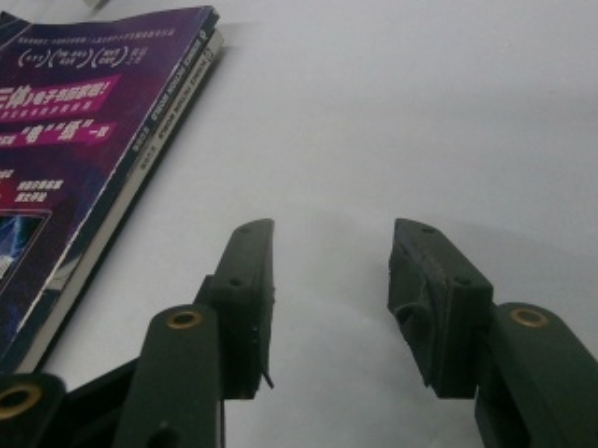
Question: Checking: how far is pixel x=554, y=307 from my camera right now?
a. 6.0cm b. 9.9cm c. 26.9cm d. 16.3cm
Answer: b.

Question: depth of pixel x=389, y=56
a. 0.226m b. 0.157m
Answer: b.

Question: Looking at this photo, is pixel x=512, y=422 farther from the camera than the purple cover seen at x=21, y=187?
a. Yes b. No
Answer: b.

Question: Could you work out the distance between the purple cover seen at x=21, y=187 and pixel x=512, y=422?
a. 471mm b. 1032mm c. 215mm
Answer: c.

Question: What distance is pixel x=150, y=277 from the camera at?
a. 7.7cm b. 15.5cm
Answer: b.

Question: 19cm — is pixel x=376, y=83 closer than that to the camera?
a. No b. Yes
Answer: b.

